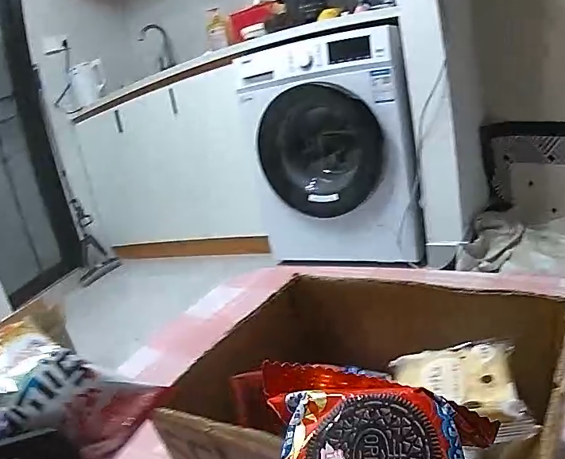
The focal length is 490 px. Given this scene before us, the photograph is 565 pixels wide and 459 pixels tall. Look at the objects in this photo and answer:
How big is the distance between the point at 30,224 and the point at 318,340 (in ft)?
10.322

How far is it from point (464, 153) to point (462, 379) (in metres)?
1.846

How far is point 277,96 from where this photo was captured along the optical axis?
2113 millimetres

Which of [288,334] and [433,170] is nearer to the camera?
[288,334]

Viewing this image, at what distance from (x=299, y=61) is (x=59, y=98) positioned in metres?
1.988

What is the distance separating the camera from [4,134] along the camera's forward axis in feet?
9.436

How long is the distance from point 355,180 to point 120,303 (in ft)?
4.953

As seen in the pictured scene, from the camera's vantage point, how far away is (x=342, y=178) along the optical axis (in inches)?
83.56

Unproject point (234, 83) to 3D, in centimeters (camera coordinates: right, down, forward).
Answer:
(-26.0, -76.0, 243.9)

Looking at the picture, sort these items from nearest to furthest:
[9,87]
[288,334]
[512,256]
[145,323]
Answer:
[288,334] → [512,256] → [145,323] → [9,87]

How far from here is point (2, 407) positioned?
0.523 ft

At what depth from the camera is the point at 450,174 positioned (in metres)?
1.834

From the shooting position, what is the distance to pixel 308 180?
88.07 inches

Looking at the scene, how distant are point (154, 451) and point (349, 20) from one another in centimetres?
186.8

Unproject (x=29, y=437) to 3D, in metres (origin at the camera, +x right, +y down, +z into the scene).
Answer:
(-0.093, 0.065, 0.144)

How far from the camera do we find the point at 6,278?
9.308ft

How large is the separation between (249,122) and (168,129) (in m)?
0.717

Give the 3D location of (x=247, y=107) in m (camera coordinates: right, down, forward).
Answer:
(-0.176, -0.584, 2.271)

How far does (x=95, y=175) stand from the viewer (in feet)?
10.806

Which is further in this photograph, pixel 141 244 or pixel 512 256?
pixel 141 244

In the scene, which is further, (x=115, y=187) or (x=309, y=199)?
(x=115, y=187)

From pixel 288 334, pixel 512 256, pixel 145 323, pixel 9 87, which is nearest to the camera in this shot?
pixel 288 334

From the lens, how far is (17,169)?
2.951 m
